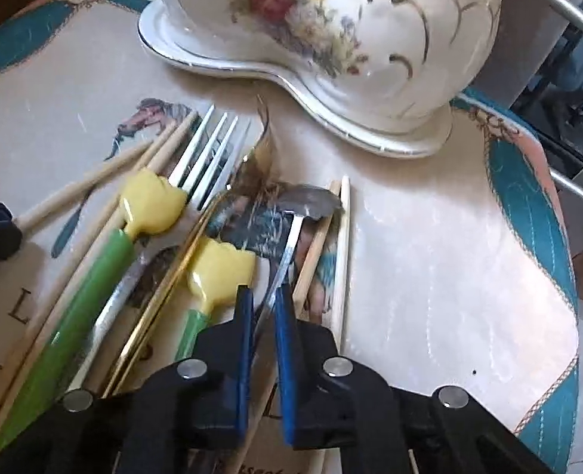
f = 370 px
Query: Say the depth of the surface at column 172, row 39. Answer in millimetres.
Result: About 163mm.
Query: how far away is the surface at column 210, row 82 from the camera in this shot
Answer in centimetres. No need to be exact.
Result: Approximately 19cm.
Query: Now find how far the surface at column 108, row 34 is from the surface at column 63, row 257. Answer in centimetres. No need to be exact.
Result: I'd say 15cm.
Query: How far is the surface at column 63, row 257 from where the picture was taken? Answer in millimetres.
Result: Around 124mm.
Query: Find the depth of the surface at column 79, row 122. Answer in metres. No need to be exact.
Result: It's 0.15m away.
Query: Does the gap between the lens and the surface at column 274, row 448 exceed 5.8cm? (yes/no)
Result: Yes
